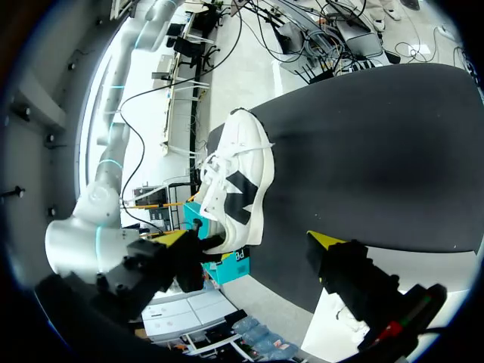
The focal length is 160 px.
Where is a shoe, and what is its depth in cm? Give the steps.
Position in the image: (237, 173)
Opposite edges: (202, 181), (271, 181)
Apparent span = 271 - 202 = 69 px
Real span ≈ 12.7 cm
Depth = focal length · real span / apparent span = 160 · 12.7 / 69 = 29.4 cm
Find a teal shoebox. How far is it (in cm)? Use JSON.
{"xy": [234, 266], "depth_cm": 57.7}
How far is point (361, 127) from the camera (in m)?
0.263
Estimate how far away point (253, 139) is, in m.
0.267
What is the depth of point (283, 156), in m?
0.460
